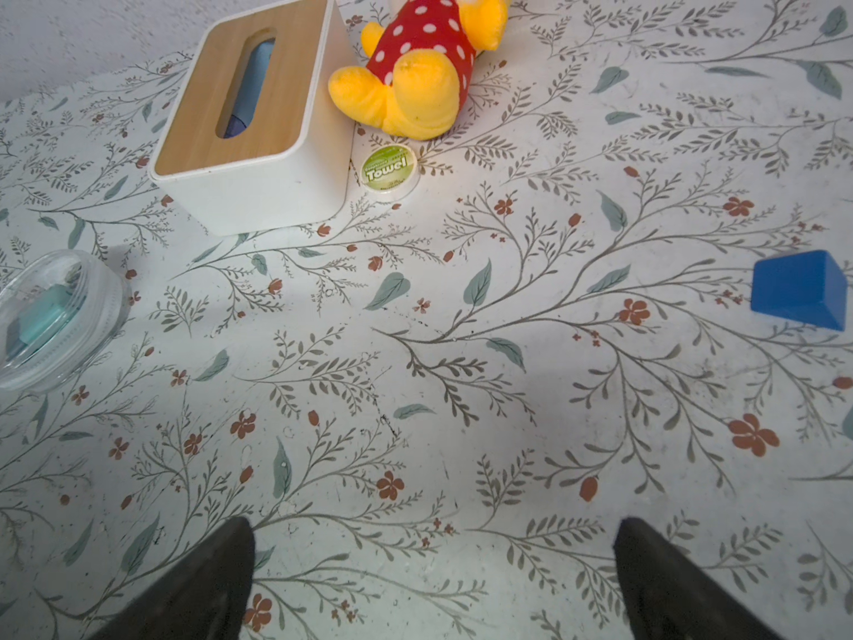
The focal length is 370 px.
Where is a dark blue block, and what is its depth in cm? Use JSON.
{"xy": [799, 291], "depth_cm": 18.8}
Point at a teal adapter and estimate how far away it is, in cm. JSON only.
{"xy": [41, 319], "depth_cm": 26.5}
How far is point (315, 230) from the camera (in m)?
0.293
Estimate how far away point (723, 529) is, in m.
0.169
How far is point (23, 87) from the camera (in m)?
0.514
